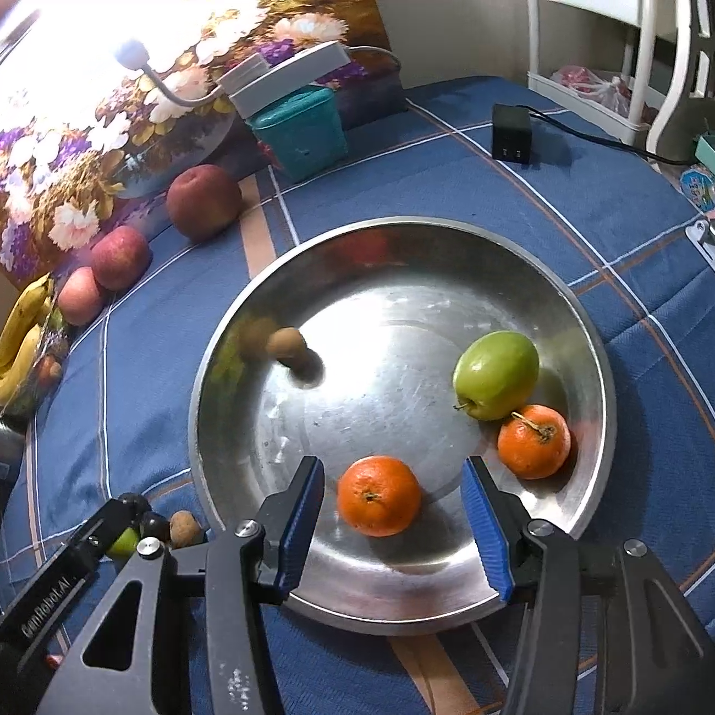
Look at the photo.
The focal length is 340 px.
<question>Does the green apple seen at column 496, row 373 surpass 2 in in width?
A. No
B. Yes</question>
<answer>A</answer>
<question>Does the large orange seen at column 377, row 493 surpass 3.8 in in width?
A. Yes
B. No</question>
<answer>B</answer>
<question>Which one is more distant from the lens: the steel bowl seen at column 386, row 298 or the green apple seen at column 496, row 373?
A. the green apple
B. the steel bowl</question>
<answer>B</answer>
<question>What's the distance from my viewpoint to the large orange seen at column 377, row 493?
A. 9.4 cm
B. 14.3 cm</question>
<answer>B</answer>
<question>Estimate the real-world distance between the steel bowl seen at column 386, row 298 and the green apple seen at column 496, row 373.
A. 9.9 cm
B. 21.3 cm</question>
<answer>A</answer>
